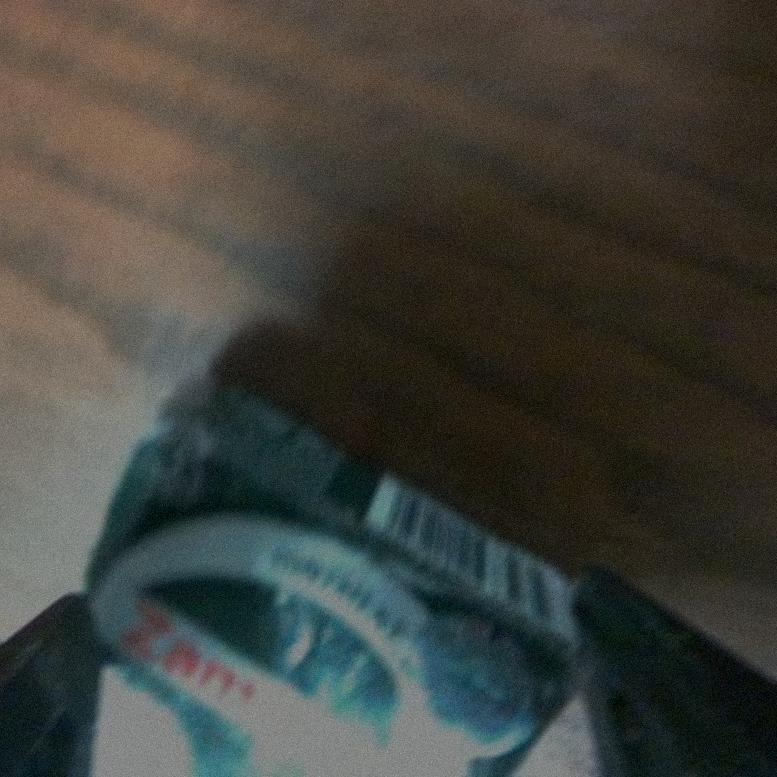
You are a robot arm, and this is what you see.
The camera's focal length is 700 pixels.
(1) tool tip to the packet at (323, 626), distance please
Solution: 1.3 centimeters.
